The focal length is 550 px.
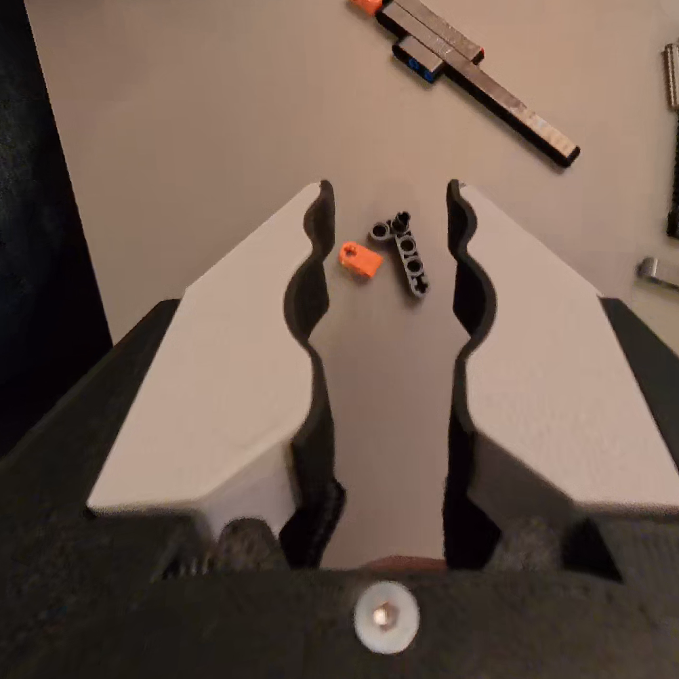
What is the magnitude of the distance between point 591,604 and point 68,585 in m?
0.051

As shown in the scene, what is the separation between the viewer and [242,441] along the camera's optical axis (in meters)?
0.074

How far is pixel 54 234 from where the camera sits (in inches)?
9.70

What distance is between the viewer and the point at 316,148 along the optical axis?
0.669 feet

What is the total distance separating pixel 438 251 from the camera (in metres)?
0.199

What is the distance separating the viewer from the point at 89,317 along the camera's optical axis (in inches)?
11.01

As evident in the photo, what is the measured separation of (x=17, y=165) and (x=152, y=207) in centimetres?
7.9

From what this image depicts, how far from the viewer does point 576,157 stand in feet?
0.654

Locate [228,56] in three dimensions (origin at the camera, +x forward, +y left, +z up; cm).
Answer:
(20.8, 4.4, 11.5)

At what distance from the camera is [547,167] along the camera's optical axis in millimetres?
205

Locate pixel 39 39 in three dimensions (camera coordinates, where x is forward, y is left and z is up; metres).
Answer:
(0.207, 0.116, 0.118)

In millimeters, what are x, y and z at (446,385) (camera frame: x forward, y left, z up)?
(194, -39, -14)

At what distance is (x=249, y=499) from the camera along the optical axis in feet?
0.236

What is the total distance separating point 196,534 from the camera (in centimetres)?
6.9
